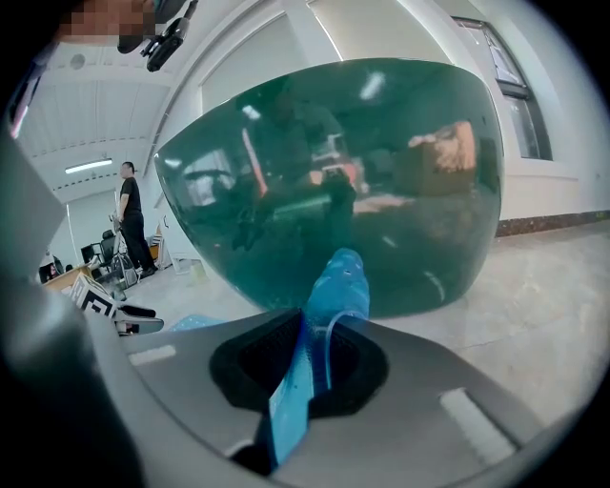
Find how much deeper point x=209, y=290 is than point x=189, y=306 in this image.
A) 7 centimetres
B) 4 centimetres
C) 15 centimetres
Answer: C)
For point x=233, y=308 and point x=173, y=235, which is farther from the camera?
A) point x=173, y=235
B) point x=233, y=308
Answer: A)
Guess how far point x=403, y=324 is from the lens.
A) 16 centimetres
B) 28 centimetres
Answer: B)
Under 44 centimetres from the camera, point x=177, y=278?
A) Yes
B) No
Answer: B)
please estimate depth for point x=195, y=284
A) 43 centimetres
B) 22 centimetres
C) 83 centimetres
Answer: C)
